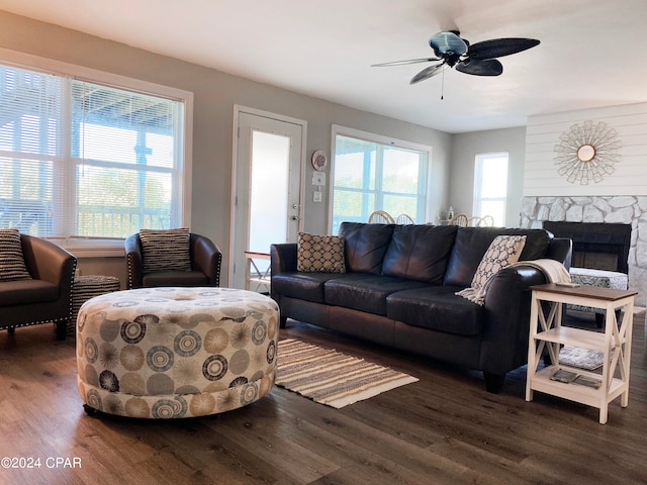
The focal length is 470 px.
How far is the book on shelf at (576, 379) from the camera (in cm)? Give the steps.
Opposite edges: (552, 374), (601, 385)
True size ≈ 26.8 cm
Size in pixels = sqrt((601 - 552)^2 + (385 - 374)^2) = 50 px
Depth = focal length * true size / size in pixels = 470 * 26.8 / 50 = 251.9 cm
